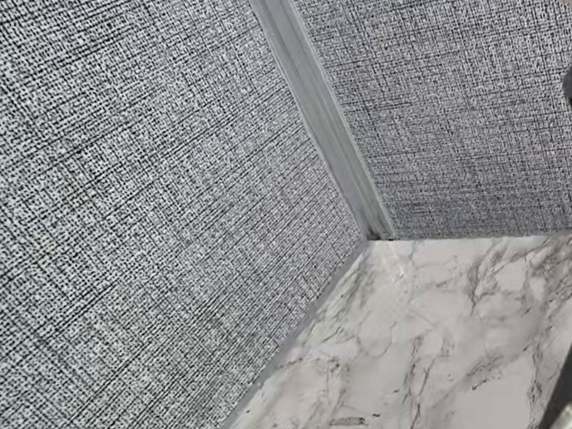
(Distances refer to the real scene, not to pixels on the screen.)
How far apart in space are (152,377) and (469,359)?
1.099 ft

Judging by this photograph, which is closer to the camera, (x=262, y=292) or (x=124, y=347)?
(x=124, y=347)

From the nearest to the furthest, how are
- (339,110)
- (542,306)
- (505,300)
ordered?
(542,306)
(505,300)
(339,110)

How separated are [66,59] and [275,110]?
247 millimetres

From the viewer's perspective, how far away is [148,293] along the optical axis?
2.259 ft

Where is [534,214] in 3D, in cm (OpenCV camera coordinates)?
(33.8, -0.2, 73.1)

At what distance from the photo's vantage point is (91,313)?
651 mm

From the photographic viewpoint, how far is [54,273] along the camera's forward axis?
632mm

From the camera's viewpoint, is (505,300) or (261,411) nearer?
(505,300)

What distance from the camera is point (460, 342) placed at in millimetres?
586

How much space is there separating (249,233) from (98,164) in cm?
18.4

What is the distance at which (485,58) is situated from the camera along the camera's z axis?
0.656 meters

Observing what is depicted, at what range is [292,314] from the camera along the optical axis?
794 millimetres

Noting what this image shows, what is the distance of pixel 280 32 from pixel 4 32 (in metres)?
0.301

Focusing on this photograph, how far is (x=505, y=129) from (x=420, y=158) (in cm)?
14.5

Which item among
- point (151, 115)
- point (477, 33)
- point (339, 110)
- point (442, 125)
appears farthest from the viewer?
point (339, 110)

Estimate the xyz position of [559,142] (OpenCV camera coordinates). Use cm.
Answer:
(33.6, -8.9, 64.9)

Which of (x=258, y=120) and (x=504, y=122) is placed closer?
(x=504, y=122)

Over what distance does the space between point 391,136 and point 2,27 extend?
0.421 metres

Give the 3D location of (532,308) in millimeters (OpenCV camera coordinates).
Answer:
(262, 97, 568)

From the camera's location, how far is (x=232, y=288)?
0.753 metres

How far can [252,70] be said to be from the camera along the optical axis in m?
0.792

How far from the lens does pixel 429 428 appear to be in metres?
0.517
